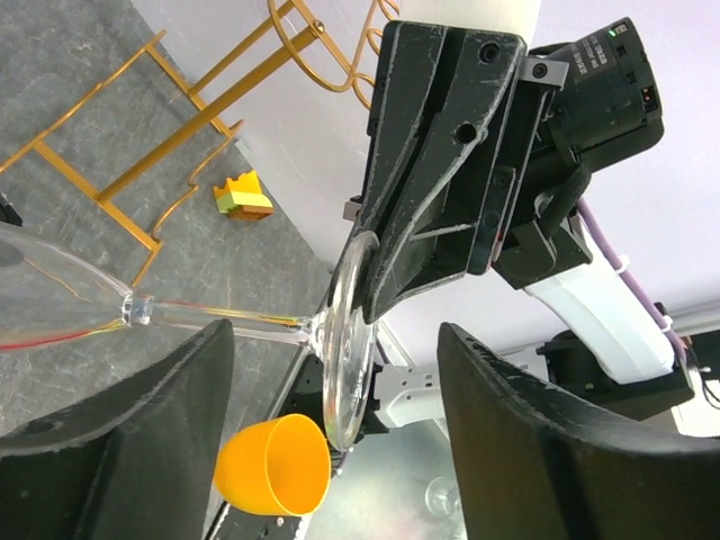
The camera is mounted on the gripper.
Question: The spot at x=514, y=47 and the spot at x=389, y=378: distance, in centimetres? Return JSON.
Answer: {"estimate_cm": 44.7}

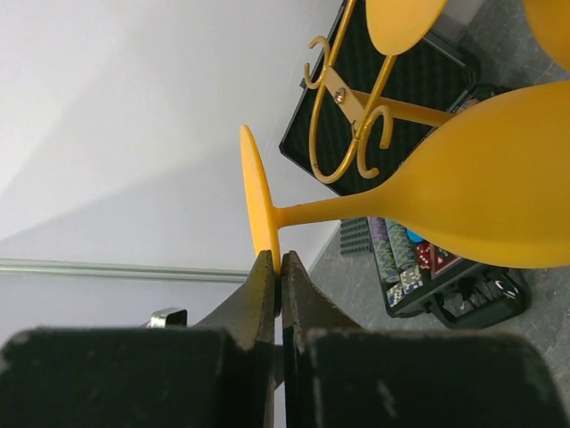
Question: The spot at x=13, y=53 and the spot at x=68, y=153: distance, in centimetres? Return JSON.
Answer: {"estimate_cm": 20.0}

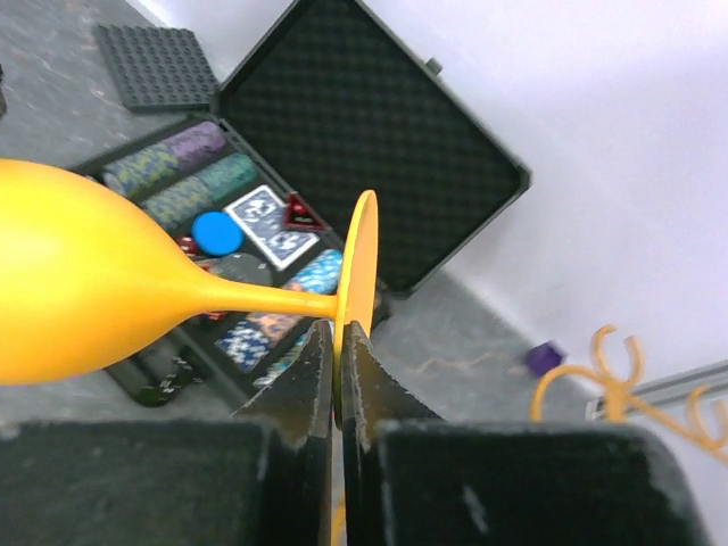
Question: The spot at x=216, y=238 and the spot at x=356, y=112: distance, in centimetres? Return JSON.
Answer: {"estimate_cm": 22.0}

